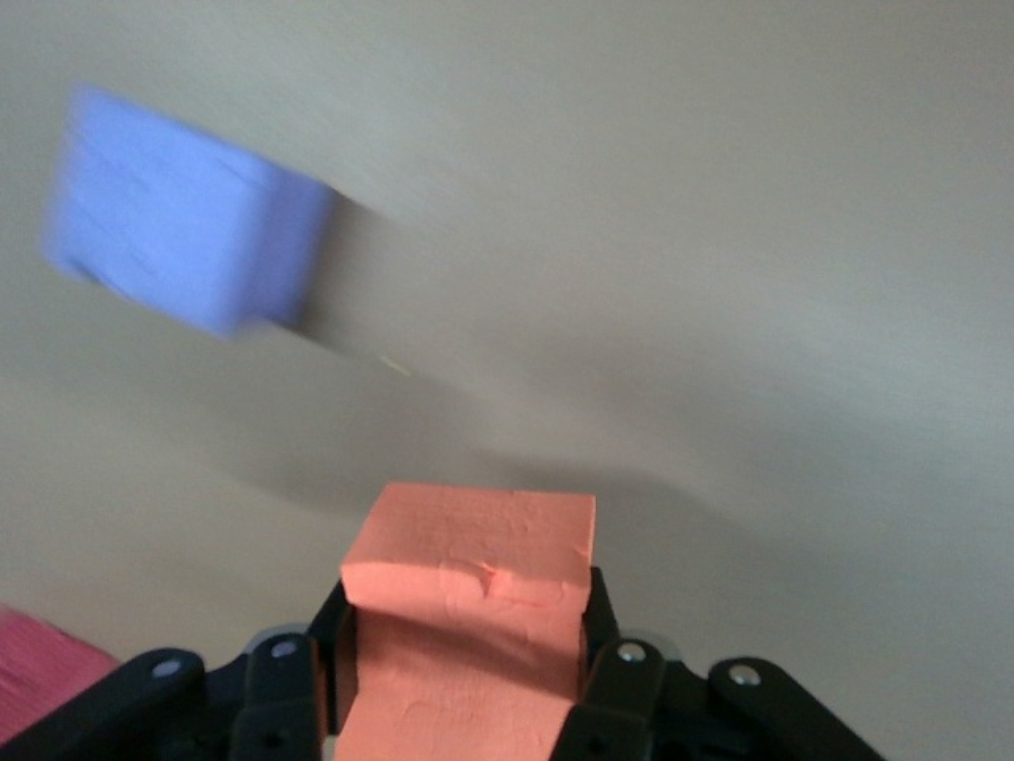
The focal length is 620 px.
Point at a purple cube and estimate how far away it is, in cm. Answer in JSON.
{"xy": [173, 216], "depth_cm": 19.3}
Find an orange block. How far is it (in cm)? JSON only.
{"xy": [469, 547], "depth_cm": 14.9}
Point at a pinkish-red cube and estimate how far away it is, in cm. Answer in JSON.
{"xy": [34, 674], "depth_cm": 27.3}
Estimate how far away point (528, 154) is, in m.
0.237
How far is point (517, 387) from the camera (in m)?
0.256
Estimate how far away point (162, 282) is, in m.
0.197
